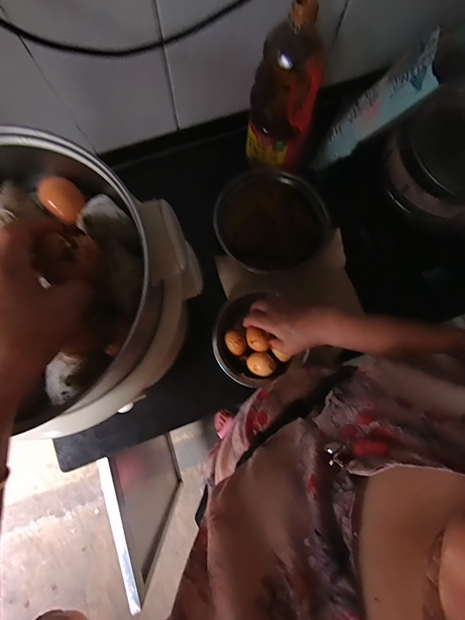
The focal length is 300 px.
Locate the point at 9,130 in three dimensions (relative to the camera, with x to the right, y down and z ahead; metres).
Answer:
(-0.190, -0.153, 0.258)

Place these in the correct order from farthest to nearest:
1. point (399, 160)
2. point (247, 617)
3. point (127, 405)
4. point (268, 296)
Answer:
point (399, 160) > point (268, 296) > point (127, 405) > point (247, 617)

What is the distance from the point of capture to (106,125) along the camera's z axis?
21.81 inches

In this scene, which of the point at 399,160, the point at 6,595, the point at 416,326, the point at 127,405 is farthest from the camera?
the point at 6,595

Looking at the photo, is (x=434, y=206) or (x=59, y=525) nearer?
(x=434, y=206)

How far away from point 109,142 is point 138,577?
0.817 meters

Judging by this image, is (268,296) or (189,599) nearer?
(189,599)

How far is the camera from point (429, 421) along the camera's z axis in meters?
0.240

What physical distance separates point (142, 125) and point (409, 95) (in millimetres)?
451

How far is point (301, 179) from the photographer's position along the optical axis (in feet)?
1.872

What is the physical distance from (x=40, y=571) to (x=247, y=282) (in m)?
1.432

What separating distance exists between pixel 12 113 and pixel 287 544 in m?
0.694

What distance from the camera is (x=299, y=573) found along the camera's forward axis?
7.67 inches

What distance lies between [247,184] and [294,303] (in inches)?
10.12

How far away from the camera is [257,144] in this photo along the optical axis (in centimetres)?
55.4

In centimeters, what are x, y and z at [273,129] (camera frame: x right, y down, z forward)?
(7.1, -31.0, 52.2)

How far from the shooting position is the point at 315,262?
1.972ft

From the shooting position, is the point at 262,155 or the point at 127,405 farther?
the point at 262,155

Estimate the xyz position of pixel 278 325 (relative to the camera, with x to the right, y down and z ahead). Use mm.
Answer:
(67, 22, 442)

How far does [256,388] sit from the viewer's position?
1.636 feet

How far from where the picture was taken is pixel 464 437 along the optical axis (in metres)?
0.217

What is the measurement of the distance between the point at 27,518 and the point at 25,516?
13mm

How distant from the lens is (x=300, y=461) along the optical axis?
270 mm
